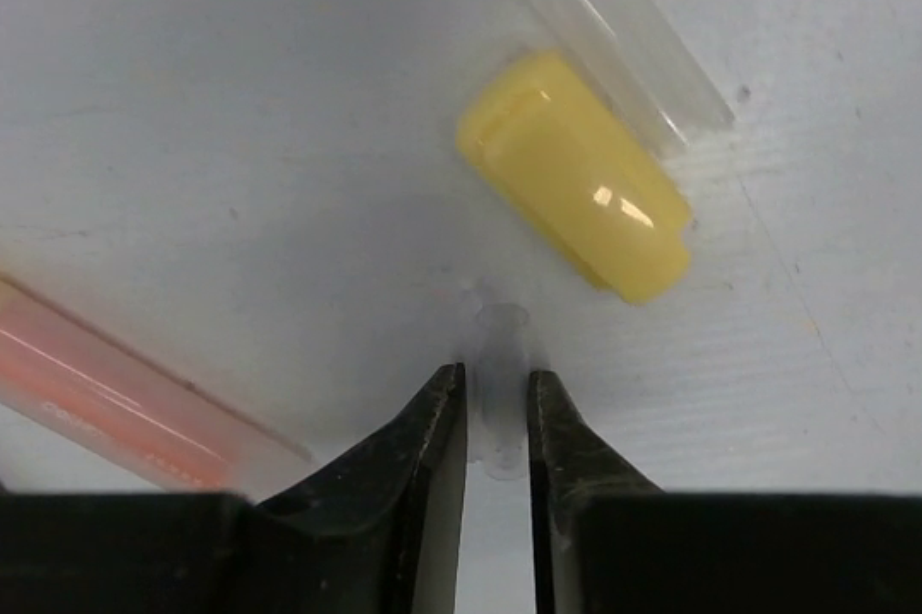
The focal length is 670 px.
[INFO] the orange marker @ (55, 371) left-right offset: 9.1 centimeters to the left
